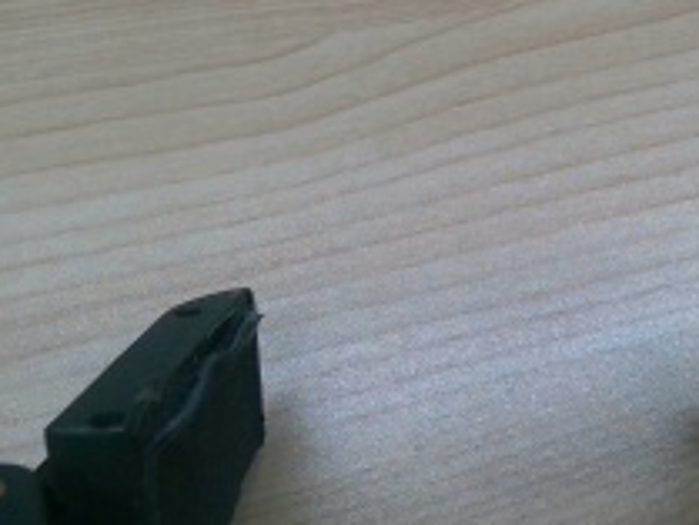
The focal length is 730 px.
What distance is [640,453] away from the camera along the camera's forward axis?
0.106m

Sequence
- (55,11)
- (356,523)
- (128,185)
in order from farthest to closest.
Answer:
(55,11), (128,185), (356,523)

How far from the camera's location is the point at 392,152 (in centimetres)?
13.6

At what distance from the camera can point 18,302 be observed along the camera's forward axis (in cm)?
12.6

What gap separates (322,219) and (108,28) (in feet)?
0.215

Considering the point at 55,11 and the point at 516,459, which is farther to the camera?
the point at 55,11

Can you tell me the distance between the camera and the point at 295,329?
12.0cm

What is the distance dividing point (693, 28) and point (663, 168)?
39mm

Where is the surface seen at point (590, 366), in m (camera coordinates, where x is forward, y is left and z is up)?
(0.113, -0.039, -0.017)

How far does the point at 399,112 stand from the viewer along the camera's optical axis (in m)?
0.141

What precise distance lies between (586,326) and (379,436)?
0.039m

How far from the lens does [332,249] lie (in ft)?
0.416

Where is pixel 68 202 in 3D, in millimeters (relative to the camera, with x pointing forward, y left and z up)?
(135, 49, 10)

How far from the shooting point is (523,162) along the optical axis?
0.437 feet

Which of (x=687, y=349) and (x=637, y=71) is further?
(x=637, y=71)

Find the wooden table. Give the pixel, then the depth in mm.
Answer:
(429,98), 142 mm

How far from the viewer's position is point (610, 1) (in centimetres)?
15.3

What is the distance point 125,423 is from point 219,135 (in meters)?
0.084
